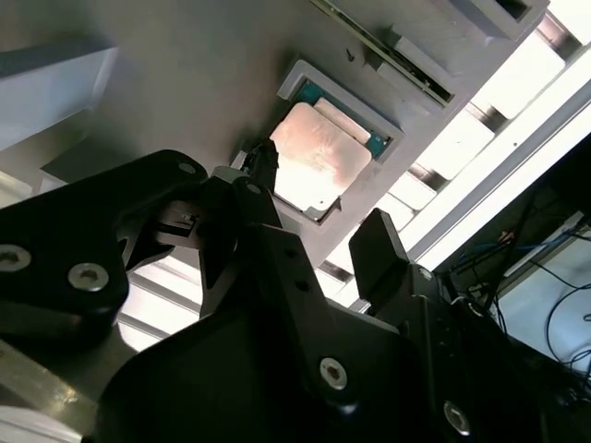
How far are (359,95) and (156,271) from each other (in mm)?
163

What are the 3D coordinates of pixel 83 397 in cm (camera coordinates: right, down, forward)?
(-3.4, 2.9, 5.8)

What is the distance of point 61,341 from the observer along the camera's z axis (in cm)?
6.2

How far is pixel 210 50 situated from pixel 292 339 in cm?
13.5

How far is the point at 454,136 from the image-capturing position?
180 millimetres

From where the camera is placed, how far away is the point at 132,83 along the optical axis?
0.165 meters

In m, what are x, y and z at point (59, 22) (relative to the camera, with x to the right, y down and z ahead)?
(-0.100, -0.083, 0.153)

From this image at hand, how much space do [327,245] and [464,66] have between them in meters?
0.111

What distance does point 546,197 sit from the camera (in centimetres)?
110.9

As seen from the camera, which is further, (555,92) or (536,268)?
(536,268)

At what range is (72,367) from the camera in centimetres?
6.1

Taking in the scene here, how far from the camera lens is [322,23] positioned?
0.150m

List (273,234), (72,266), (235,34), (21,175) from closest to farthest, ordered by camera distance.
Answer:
(72,266), (273,234), (235,34), (21,175)

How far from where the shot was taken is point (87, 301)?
63 millimetres

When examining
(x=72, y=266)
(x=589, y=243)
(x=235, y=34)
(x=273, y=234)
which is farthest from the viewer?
(x=589, y=243)

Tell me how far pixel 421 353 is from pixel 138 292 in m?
0.208

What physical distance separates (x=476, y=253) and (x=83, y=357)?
4.169ft

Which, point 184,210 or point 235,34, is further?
point 235,34

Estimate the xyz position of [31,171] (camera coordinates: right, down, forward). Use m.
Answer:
(-0.139, -0.025, 0.192)

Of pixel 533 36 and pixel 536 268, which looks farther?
pixel 536 268

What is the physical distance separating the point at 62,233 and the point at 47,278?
1.2 centimetres

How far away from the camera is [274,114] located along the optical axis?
0.561ft

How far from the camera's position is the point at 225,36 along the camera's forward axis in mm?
154
